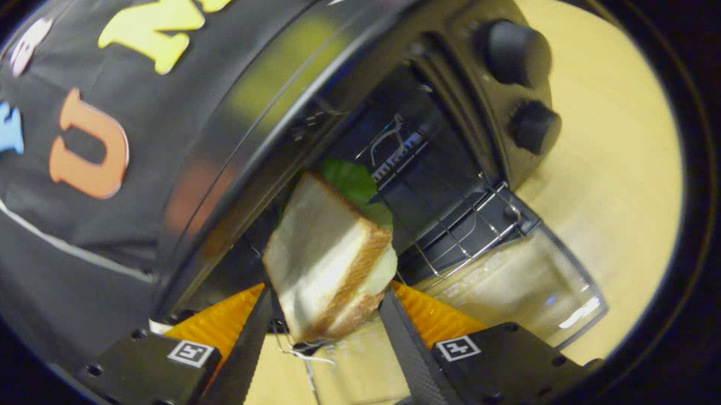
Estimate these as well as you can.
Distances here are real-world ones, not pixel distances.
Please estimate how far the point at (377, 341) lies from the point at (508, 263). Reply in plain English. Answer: Looks like 15.2 cm.
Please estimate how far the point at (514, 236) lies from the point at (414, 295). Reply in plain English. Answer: Looks like 11.3 cm.
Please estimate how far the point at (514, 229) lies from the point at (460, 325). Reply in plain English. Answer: Looks like 12.4 cm.
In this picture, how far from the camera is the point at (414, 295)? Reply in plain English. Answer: Estimated at 12.8 cm.
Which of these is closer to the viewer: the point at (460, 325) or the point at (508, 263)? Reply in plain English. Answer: Going with the point at (460, 325).
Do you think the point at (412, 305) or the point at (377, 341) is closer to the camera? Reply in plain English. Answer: The point at (412, 305), it seems.
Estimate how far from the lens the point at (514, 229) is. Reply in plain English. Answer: Around 17.5 cm.
